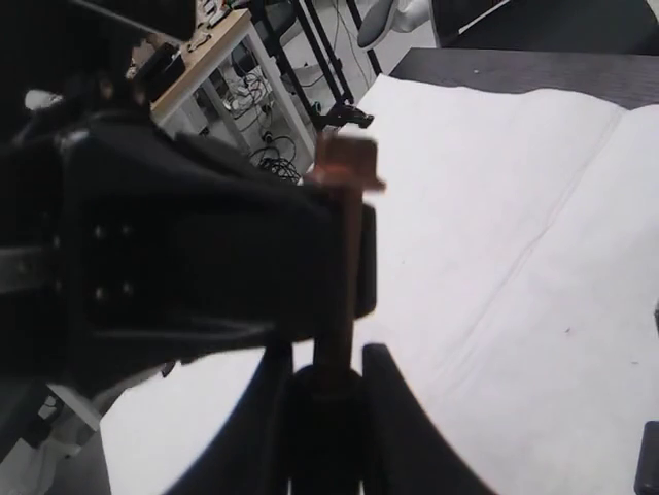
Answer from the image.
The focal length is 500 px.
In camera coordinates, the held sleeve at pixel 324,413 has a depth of 10.3 centimetres.
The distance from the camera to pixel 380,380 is 10.0 centimetres.
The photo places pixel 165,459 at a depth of 45.9 centimetres.
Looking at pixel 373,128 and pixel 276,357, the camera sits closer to pixel 276,357.
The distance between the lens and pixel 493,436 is 31.6 centimetres.
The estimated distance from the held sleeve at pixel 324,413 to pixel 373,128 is 52.4 centimetres.
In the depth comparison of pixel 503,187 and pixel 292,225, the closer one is pixel 292,225.
